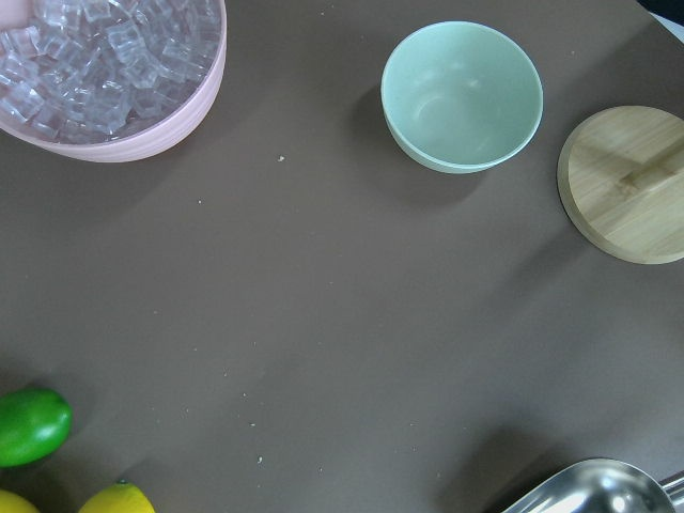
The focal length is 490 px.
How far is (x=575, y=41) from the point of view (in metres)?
0.49

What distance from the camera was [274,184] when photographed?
1.454 ft

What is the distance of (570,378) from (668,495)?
10.2 cm

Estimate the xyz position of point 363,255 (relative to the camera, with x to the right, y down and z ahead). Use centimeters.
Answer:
(1.8, 0.1, 43.1)

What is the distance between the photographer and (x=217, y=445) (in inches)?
15.48

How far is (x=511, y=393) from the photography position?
409 mm

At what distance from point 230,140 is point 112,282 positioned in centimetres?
16.1

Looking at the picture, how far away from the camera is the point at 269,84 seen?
1.526 feet

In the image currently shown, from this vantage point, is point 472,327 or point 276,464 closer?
point 276,464

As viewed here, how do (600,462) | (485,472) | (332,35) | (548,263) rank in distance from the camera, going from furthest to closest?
(332,35) > (548,263) > (485,472) > (600,462)

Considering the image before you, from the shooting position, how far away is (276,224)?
0.43m

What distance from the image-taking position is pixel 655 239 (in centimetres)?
43.1

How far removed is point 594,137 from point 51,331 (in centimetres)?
50.3

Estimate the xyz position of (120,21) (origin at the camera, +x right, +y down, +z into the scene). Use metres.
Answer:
(-0.188, -0.196, 0.415)

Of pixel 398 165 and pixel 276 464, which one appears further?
pixel 398 165

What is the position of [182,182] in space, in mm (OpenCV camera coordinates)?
(-144, -65, 441)

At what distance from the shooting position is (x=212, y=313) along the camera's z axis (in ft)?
1.36

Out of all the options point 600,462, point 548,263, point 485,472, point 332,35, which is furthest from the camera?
point 332,35

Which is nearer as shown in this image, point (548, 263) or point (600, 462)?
point (600, 462)

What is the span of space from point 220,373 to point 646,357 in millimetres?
358

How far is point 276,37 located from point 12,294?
1.080 feet

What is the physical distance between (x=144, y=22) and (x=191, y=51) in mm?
59

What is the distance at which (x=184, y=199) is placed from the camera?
1.435 ft
